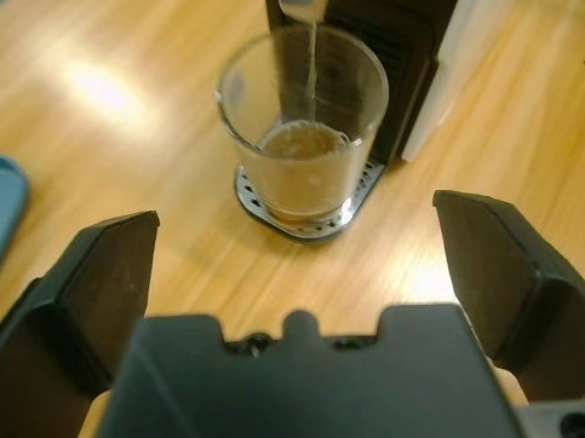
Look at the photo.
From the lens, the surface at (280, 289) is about 0.231 meters away.
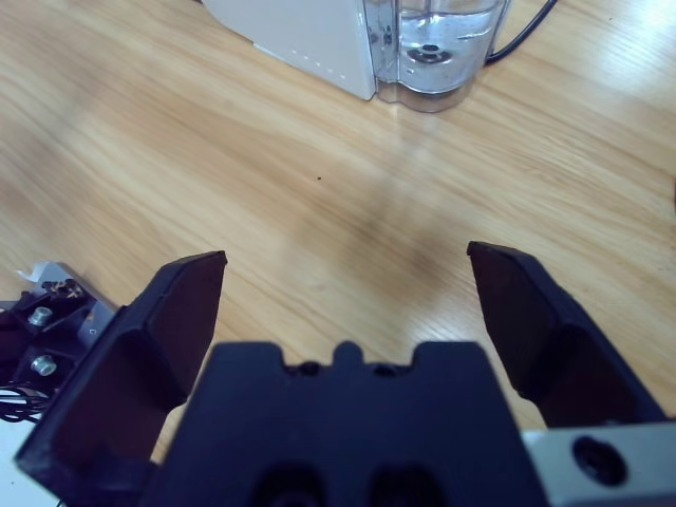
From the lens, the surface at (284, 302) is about 0.260 meters away.
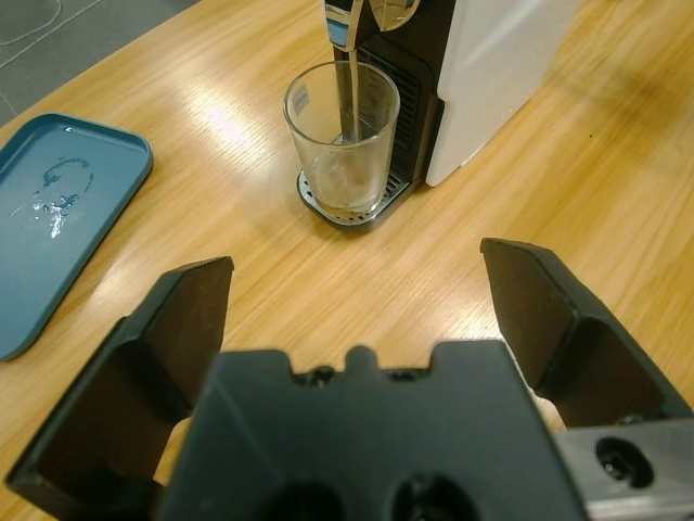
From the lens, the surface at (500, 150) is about 0.321 meters away.
